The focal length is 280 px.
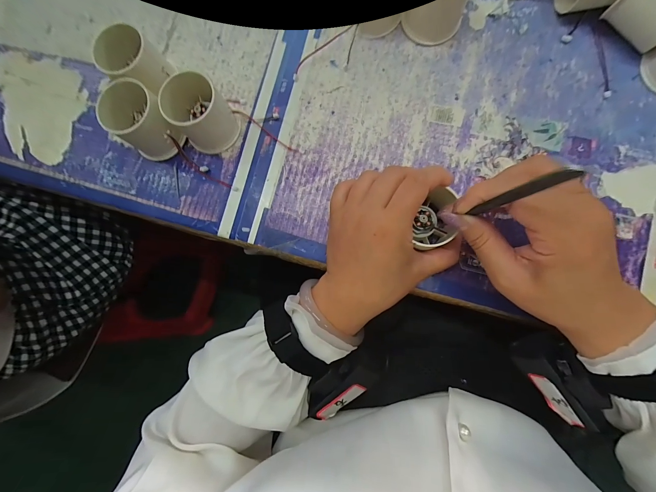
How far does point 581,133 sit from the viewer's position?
25.7 centimetres

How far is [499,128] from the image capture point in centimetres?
26.5

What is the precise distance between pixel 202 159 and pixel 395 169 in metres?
0.193

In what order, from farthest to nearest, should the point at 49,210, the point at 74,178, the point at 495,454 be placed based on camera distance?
the point at 49,210 > the point at 74,178 > the point at 495,454

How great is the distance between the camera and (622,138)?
0.253 meters

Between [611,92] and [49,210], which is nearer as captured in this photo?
[611,92]

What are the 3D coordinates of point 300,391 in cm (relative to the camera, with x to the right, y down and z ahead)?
(-2.3, 12.4, 24.2)

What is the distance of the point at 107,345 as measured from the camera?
0.776 meters

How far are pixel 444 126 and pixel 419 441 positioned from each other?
263 millimetres

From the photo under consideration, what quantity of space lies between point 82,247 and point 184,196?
286 millimetres

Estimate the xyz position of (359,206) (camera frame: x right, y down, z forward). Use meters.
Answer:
(0.025, -0.031, 0.222)

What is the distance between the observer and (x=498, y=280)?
18.7 centimetres

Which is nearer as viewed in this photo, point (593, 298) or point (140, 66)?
point (593, 298)

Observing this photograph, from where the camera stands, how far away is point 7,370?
408mm

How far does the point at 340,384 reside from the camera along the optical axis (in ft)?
0.781

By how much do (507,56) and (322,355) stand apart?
323 millimetres

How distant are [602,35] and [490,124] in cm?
12.8

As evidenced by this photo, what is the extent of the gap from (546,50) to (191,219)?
1.232 feet

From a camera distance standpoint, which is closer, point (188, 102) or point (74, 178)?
point (188, 102)

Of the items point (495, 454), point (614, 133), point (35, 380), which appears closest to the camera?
point (495, 454)

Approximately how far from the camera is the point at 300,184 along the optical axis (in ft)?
0.913

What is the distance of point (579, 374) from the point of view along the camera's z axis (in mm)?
199

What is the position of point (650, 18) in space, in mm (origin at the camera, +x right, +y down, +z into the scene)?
(262, -185, 231)
